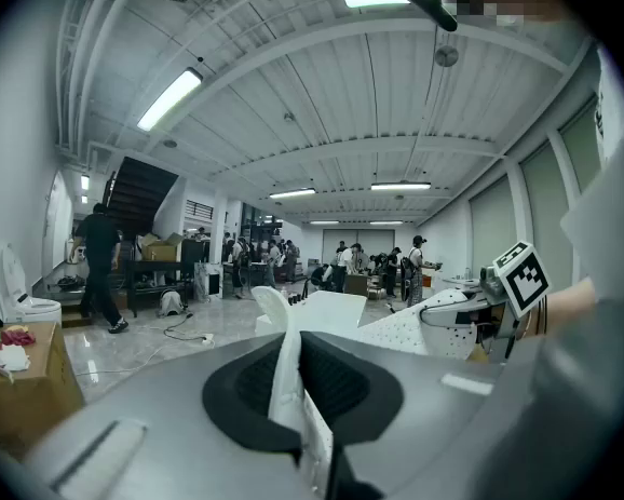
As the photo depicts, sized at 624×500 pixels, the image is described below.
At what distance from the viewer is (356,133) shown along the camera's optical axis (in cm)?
211.6

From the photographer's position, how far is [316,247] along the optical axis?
5.976 meters

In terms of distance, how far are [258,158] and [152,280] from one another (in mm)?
3019

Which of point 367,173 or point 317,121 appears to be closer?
point 317,121

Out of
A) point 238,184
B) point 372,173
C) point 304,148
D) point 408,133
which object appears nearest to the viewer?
point 408,133

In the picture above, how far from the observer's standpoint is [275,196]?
390.3 centimetres

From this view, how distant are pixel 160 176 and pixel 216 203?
1487 millimetres

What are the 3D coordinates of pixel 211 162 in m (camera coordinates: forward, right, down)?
(2.763, -2.052, -1.839)

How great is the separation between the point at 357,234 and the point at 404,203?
1840 millimetres

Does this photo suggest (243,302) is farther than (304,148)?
Yes

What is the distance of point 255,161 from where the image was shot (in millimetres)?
2865

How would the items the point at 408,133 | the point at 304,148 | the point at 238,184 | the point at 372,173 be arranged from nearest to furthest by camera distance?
the point at 408,133 → the point at 304,148 → the point at 372,173 → the point at 238,184

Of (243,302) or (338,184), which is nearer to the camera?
(243,302)

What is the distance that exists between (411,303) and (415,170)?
2.702m

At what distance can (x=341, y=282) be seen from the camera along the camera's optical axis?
3755mm

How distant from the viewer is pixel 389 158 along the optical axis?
2636 mm

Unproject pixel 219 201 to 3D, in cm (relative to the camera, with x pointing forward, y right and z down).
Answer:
(360.9, -229.1, -123.8)

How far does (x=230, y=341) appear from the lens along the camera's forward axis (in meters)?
1.670

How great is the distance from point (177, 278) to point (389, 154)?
4.787 m

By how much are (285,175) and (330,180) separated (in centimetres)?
108.4

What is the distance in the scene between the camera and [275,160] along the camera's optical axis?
272.7 cm

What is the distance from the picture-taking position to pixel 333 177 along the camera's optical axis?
357.2 cm

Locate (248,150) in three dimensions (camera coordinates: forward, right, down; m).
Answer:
(2.545, -1.109, -1.813)
